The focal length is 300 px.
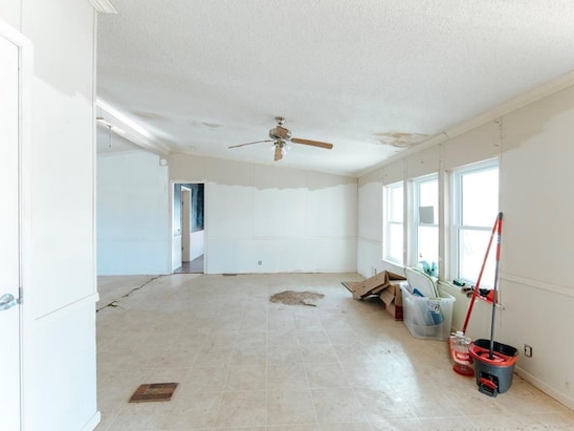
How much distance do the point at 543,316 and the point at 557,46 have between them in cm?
191

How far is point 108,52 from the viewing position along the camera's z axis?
2.47m

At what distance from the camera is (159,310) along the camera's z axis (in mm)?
4248

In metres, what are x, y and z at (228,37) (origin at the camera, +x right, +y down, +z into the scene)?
(-0.40, -1.22, 2.03)

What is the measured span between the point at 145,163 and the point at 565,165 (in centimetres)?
699

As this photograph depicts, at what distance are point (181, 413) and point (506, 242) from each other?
298 cm

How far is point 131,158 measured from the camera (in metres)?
6.68

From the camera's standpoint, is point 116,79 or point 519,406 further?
point 116,79

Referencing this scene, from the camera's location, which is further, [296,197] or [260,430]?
[296,197]

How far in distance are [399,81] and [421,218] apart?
2.50m

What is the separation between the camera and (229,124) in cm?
417

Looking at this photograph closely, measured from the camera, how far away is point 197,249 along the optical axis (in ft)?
30.4

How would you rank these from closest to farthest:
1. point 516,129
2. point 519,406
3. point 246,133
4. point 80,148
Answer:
point 80,148
point 519,406
point 516,129
point 246,133

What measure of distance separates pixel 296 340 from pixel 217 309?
1.53m

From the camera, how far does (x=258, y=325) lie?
12.0ft

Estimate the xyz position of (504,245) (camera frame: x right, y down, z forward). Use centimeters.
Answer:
(197, 28, 266)

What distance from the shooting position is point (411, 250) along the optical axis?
182 inches

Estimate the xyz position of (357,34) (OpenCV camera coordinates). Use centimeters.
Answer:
(44, -112, 182)

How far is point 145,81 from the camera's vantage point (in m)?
2.99

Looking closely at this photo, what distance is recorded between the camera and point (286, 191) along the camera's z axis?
6.99m

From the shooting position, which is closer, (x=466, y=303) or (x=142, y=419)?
(x=142, y=419)

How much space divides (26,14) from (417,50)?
7.05ft

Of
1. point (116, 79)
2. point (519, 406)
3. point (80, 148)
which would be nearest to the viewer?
point (80, 148)
